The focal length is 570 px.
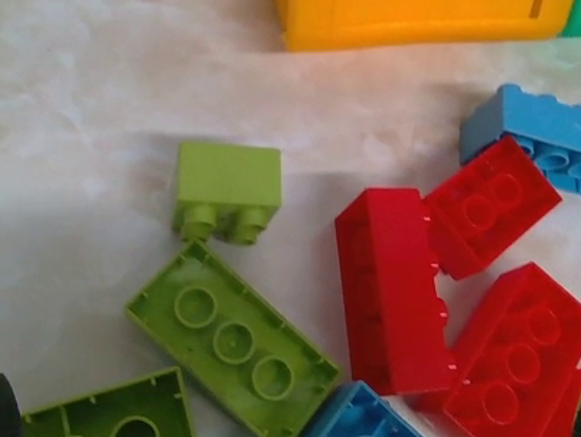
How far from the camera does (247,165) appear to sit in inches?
6.83

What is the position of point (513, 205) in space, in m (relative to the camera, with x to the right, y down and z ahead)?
(0.082, -0.005, 0.207)

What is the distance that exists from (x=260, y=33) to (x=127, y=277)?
4.41 inches

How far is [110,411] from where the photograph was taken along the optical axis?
0.505ft

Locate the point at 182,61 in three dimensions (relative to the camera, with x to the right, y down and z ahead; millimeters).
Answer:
(-42, -60, 216)

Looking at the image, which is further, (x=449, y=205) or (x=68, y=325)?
(x=449, y=205)

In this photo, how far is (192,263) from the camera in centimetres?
18.3

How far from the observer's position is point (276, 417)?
17.2 centimetres

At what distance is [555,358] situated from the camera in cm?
19.1

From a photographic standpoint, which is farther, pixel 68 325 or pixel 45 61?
pixel 45 61

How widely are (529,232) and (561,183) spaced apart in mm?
27

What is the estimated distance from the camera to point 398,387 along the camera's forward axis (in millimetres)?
163

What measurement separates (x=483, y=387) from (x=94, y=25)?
0.615 feet

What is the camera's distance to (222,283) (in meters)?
0.18

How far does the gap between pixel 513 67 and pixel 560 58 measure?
2.8 cm

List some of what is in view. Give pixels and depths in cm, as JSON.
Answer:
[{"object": "lime brick", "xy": [232, 345], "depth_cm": 17.7}]

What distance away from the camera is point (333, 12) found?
0.19 meters

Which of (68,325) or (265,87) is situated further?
(265,87)
